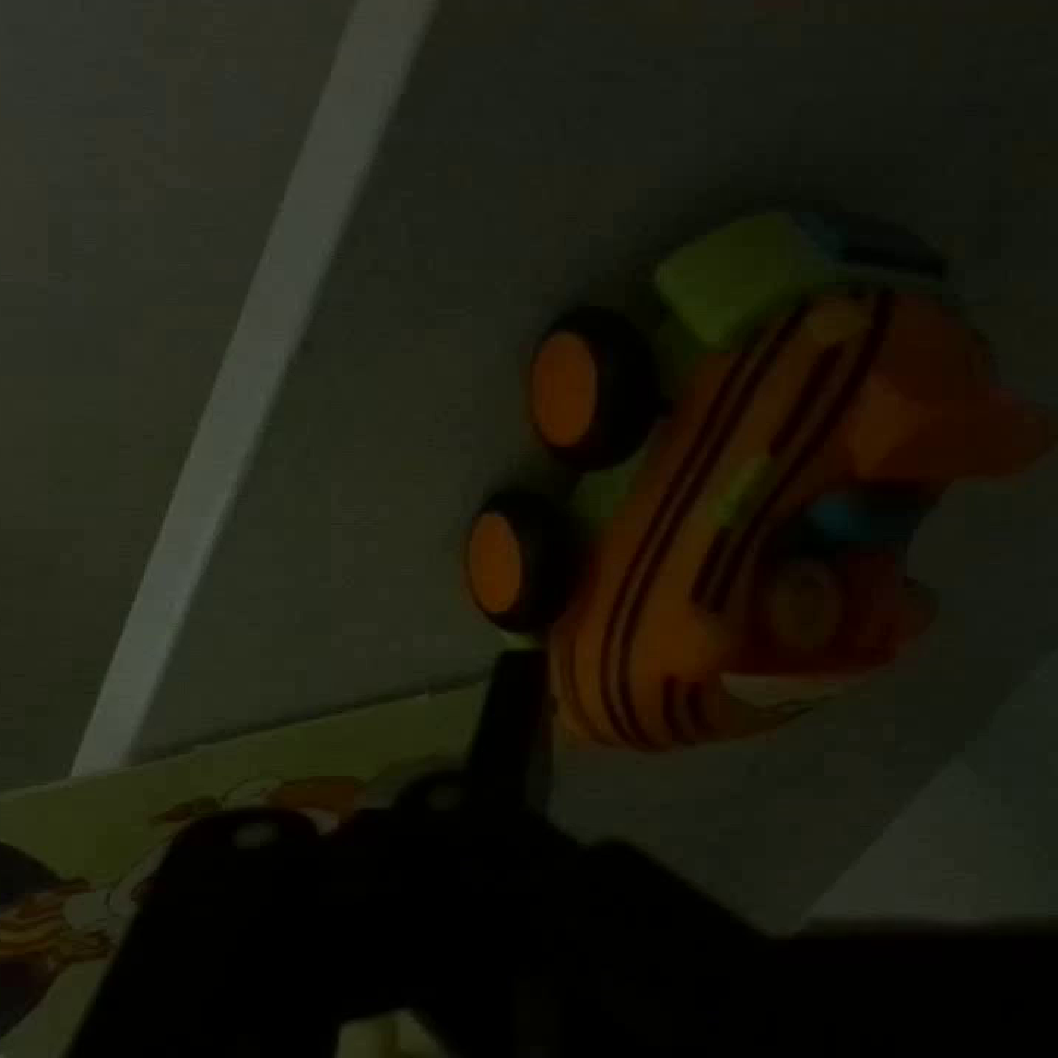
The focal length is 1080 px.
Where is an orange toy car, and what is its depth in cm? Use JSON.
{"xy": [783, 431], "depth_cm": 18.1}
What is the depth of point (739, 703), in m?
0.212
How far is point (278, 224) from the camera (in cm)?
17.4
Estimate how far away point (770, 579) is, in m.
0.199
